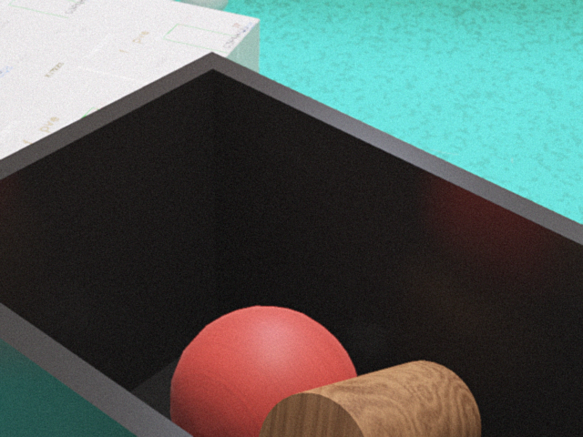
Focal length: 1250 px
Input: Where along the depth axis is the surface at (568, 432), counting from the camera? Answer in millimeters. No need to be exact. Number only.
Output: 545
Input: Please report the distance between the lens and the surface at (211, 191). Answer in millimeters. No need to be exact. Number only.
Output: 637
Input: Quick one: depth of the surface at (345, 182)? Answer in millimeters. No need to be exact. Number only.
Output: 569
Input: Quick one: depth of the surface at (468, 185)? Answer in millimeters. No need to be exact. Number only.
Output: 523
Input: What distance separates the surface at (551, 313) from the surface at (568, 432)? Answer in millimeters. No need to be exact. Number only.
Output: 61
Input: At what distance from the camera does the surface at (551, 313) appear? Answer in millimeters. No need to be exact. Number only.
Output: 520
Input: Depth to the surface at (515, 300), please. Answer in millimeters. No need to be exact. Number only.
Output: 531
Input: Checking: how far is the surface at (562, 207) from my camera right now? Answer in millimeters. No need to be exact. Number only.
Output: 804
